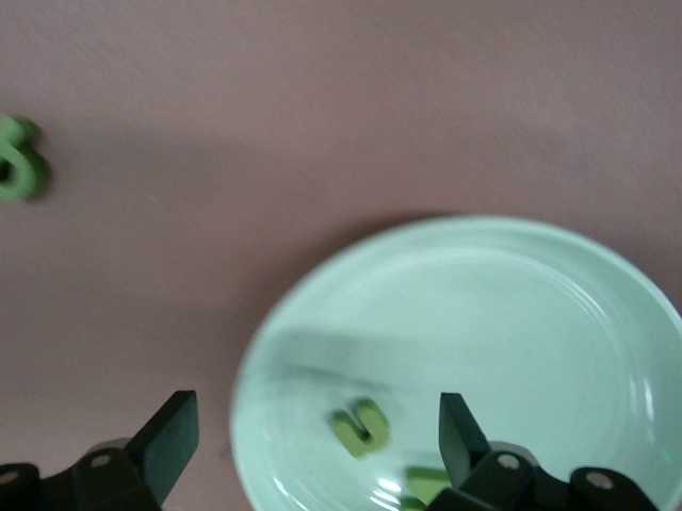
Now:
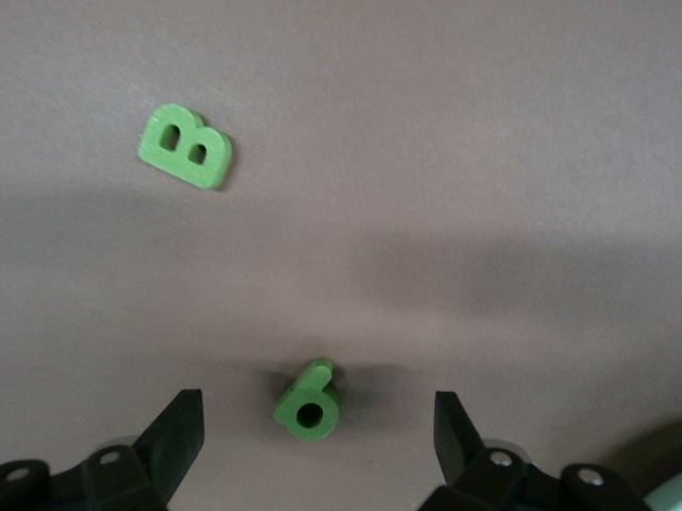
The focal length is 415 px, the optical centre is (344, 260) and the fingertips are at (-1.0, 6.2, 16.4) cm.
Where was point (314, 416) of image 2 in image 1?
[5, 173]
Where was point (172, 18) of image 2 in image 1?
out of view
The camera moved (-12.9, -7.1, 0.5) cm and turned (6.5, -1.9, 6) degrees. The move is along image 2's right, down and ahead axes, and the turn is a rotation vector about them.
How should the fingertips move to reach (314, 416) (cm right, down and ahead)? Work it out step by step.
Same point in image 1: (5, 173)
Lens distortion: small
With the camera's turn undone = (5, 173) rotated by (-6.5, 1.9, -6) degrees = (27, 256)
Shift in x = 27 − 314 = -287 px
Pixels from centre = 27 − 344 = -317 px
Depth = (focal length × move right − pixels from centre × move ahead) / shift = (415 × (-12.9) − (-317) × 0.5) / (-287) = (-5353.5 − (-158.5)) / (-287) = -5195 / (-287) = 18.1 cm
Right of the camera = (x − centre x) × depth / focal length = (314 − 344) × 18.1 / 415 = -1.3 cm
Down from the camera = (y − centre y) × depth / focal length = (416 − 260) × 18.1 / 415 = 6.8 cm
Offset = (right, down, depth) − fingertips = (-1.3, 6.8, 18.1) − (-1.0, 6.2, 16.4) = (-0.3, 0.6, 1.7) cm
Is that point where the fingertips would close? no
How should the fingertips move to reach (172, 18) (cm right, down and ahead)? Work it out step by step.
Same point in image 1: out of view, so can't triangulate
Estimated depth ≈ 15.4 cm
Right of the camera ≈ -6.5 cm
Down from the camera ≈ -9.1 cm
Offset = (right, down, depth) − fingertips = (-6.5, -9.1, 15.4) − (-1.0, 6.2, 16.4) = (-5.5, -15.3, -1.0) cm
Is that point where the fingertips would close? no
